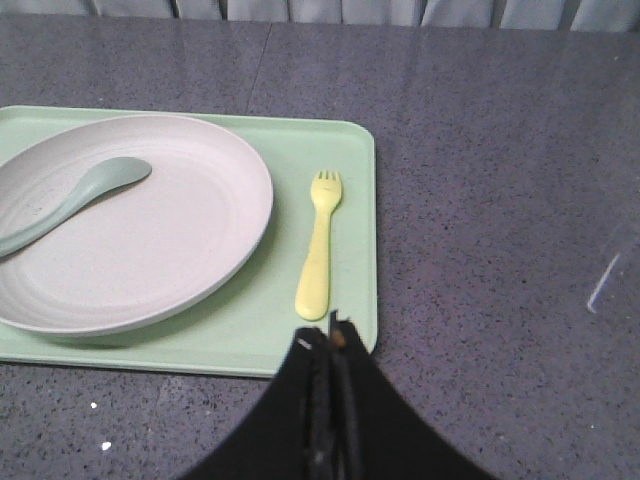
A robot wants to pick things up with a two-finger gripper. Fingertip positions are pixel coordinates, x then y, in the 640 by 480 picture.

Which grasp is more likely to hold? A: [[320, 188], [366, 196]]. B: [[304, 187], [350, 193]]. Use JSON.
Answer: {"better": "B", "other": "finger_hits_object"}

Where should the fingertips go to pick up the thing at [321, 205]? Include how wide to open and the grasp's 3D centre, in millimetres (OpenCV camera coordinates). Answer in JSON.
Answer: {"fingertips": [[299, 193], [353, 196]], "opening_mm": 45, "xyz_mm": [8, -28, 411]}

